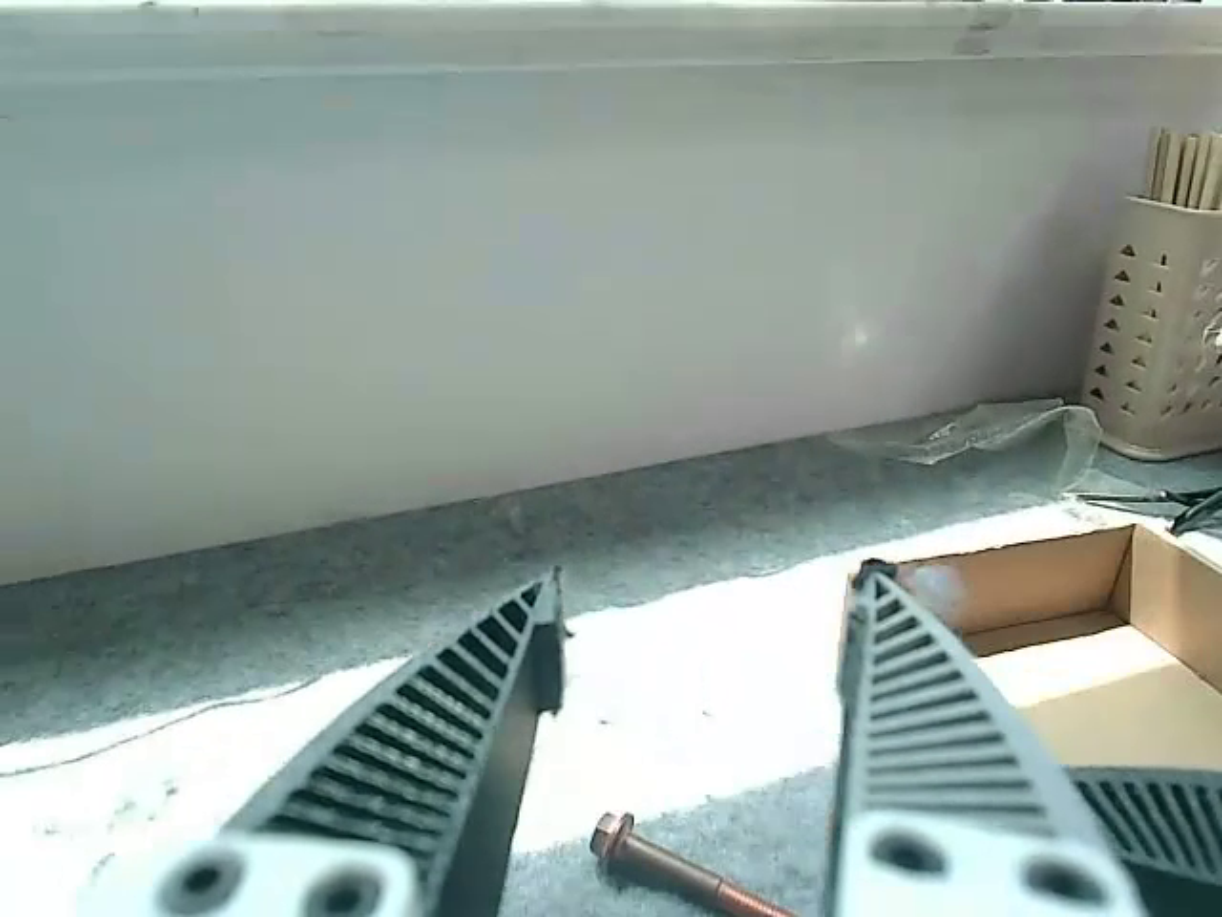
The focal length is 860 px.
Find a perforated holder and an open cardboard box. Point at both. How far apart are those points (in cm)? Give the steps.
Perforated holder: at (1163, 325), depth ≈ 54.7 cm
Open cardboard box: at (1011, 581), depth ≈ 39.3 cm
Offset in the image plane ≈ 21.8 cm
Depth offset = 54.7 − 39.3 = 15.4 cm
Total distance = √(offset in the image plane² + depth offset²) = √(21.8² + 15.4²) = 26.7 cm
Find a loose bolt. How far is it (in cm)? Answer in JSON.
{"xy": [678, 874], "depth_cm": 28.7}
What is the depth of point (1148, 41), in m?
0.55
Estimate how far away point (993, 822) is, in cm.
7.5
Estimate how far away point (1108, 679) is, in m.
0.38
